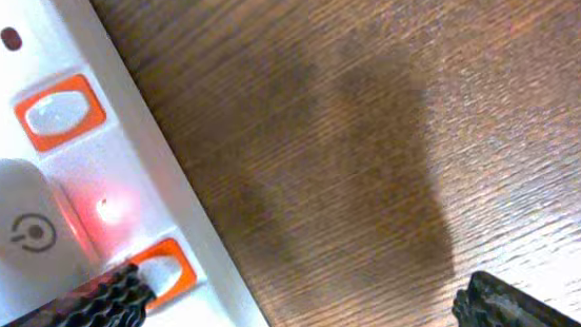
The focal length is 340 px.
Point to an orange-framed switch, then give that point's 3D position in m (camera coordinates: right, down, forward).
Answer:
(166, 270), at (-0.036, 0.031, 0.101)

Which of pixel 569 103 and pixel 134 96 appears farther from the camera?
pixel 134 96

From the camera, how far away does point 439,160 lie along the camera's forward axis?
10.2 cm

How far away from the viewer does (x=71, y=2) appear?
0.107 meters

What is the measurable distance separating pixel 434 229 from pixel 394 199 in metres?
0.015

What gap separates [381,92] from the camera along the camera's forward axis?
103 mm

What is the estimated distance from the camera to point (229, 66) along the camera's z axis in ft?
0.371

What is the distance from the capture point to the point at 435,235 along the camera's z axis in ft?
0.346

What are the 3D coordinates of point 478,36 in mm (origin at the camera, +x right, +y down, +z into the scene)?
(54, -36, 94)

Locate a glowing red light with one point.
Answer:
[104, 209]

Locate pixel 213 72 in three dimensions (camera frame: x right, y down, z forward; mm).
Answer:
(-26, -30, 115)

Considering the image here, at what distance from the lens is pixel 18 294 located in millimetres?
73

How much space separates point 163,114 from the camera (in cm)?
12.1

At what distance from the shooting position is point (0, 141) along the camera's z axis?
10.3 centimetres

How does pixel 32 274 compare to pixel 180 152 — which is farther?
pixel 180 152

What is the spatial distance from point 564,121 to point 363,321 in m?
0.087

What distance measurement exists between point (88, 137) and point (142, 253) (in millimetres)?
37
